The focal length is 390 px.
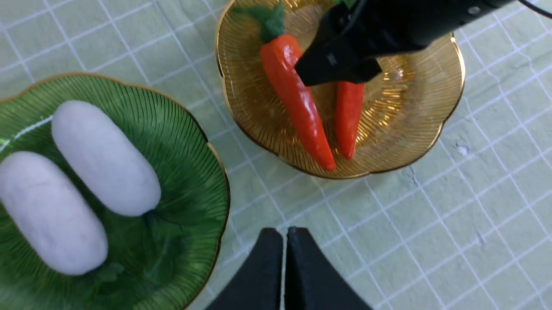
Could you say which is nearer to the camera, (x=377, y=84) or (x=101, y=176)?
(x=101, y=176)

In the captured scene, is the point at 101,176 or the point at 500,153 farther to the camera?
the point at 500,153

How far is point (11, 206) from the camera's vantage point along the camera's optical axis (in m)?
0.323

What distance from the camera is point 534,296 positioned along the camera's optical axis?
0.410m

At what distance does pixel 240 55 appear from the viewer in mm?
391

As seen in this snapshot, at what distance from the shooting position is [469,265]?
1.336ft

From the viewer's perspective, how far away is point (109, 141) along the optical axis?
336 mm

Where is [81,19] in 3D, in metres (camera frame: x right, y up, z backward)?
(-0.199, 0.144, -0.398)

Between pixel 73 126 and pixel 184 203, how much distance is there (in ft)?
0.383

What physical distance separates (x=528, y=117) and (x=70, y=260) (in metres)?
0.486

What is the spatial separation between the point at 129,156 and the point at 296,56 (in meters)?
0.176

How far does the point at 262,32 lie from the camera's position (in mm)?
391

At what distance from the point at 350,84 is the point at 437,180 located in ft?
0.469

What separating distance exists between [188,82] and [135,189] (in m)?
0.128

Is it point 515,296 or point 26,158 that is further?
point 515,296

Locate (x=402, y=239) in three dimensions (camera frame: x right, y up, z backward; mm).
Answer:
(129, -82, -403)

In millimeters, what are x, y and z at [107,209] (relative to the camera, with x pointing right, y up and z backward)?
(-162, -47, -371)

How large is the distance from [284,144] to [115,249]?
0.188 metres

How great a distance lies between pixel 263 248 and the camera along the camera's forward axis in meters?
0.100

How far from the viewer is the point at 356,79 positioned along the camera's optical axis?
0.904ft

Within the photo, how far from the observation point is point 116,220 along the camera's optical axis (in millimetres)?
372
